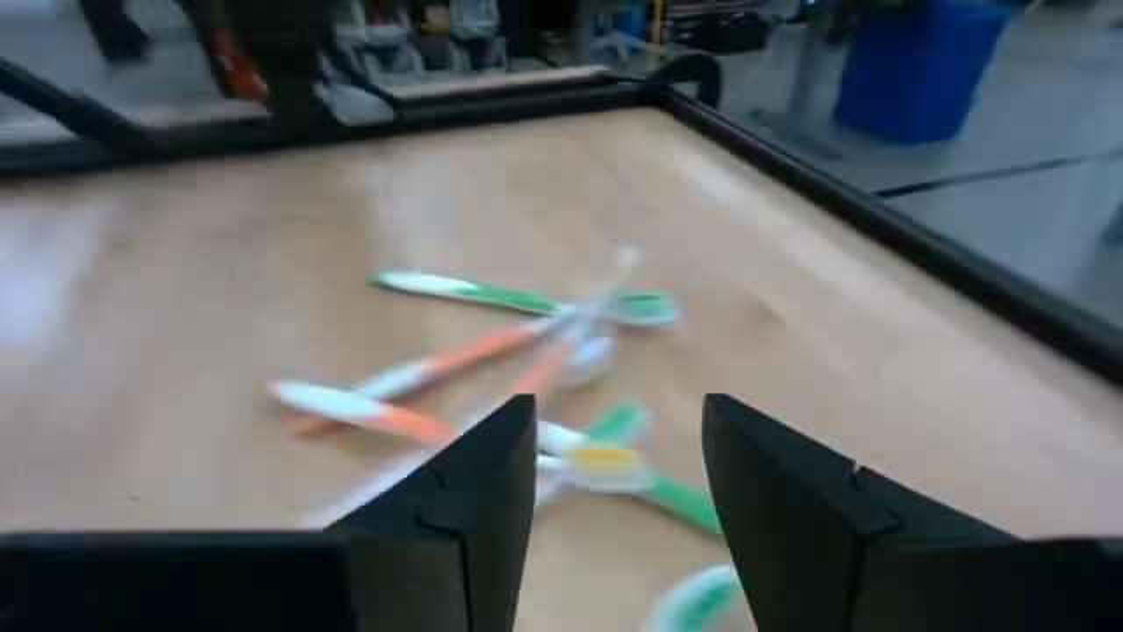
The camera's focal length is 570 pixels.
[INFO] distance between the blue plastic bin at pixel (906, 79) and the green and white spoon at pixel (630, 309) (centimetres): 309.4
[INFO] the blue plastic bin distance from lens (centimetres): 269.6
